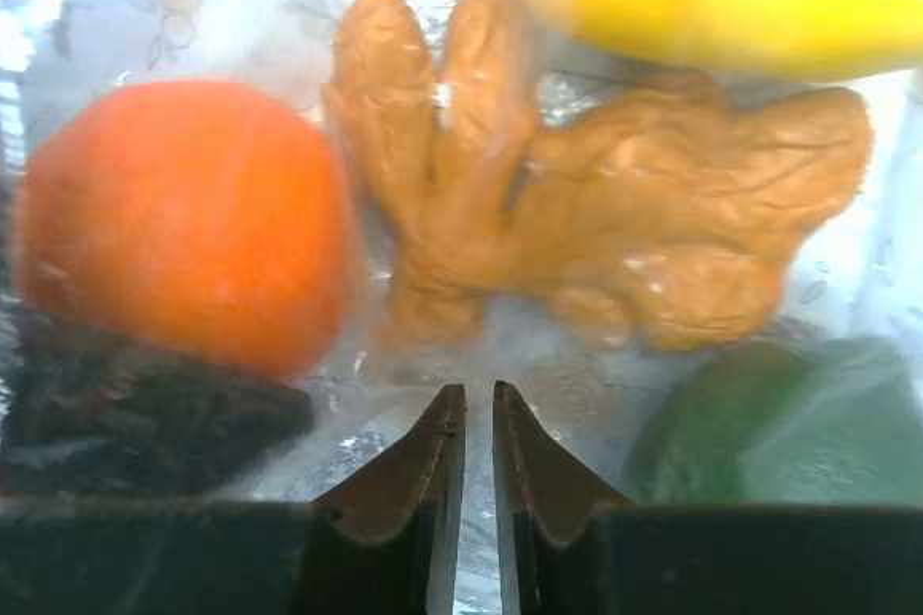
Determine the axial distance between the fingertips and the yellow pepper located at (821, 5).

~0.029 m.

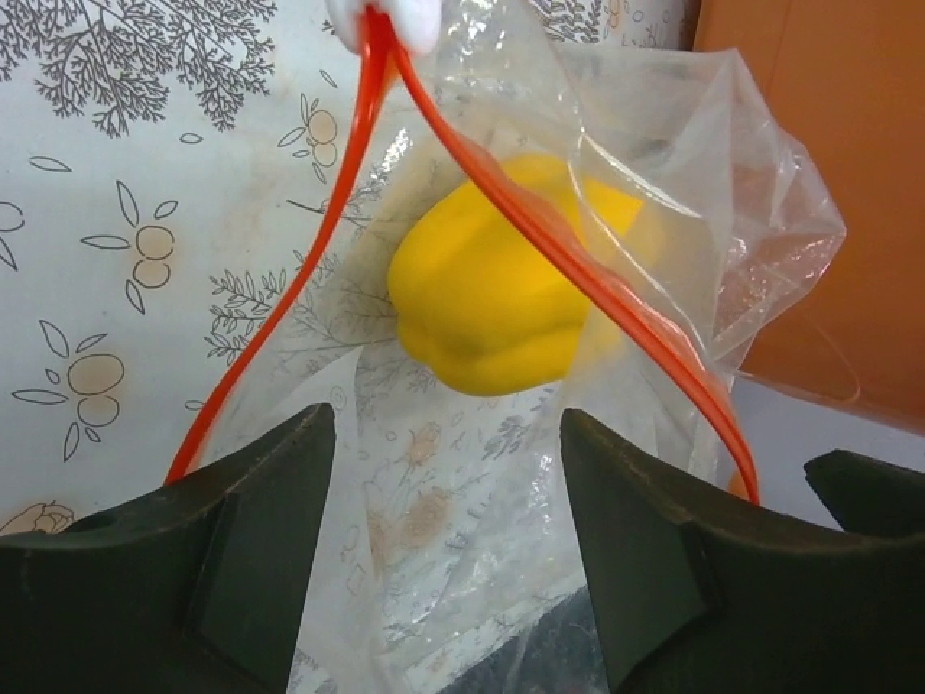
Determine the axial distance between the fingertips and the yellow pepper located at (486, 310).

~0.035 m.

